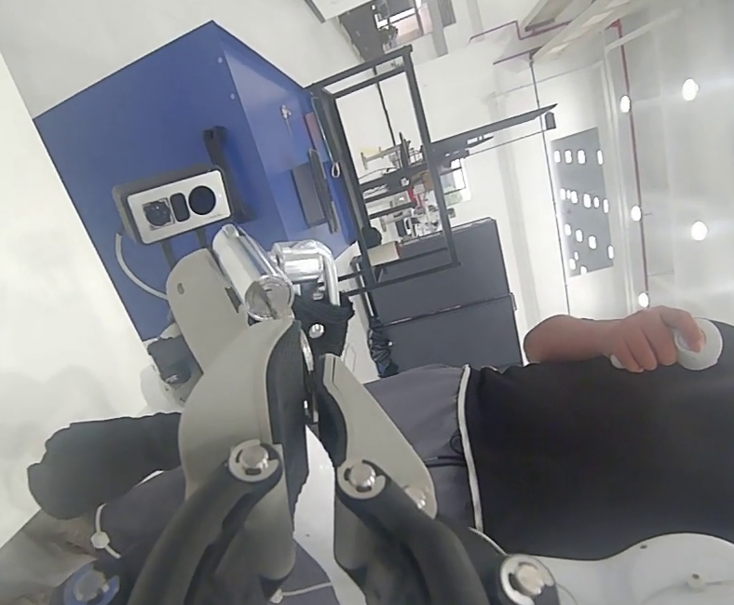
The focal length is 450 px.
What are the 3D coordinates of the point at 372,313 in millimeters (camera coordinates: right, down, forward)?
(54, 119, 4859)

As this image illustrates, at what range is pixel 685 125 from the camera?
16.689 ft

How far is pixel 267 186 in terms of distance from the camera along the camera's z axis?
695 mm

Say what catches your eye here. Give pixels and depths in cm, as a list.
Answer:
- silver lock (254, 276): 17.2 cm

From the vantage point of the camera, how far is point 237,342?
4.56 inches

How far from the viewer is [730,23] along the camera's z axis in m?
4.31

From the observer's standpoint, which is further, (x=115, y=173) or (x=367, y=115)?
(x=367, y=115)

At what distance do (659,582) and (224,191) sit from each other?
45.3cm

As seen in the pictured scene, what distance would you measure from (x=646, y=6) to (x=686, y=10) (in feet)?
2.22

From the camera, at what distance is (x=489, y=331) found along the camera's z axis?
4659 mm

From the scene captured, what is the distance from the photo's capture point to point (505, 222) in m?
6.01

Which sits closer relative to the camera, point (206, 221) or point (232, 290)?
point (232, 290)

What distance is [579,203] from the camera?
20.183 ft

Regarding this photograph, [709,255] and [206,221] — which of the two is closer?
[206,221]

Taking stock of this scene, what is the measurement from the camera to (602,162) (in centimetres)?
608.5

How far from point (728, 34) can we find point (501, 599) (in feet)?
19.42

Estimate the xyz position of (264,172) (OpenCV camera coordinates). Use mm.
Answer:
(-155, -195, 689)

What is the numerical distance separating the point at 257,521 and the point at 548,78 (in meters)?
7.25
